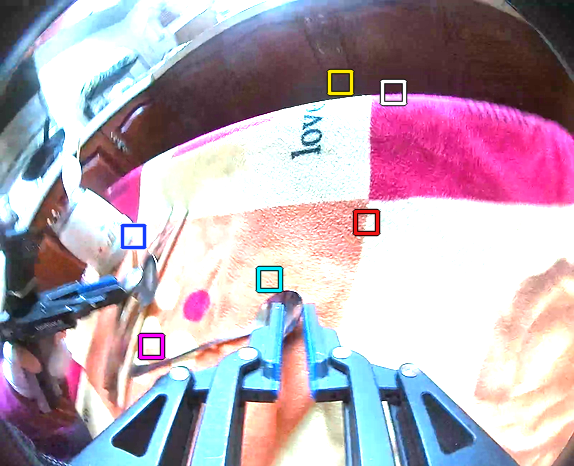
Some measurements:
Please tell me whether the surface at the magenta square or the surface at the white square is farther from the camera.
The surface at the white square is more distant.
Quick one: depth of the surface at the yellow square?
Depth: 60.5 cm.
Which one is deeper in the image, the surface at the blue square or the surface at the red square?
My answer is the surface at the blue square.
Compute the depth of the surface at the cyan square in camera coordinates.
Close to 15.5 cm.
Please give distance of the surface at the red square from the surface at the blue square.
That's roughly 33.6 cm.
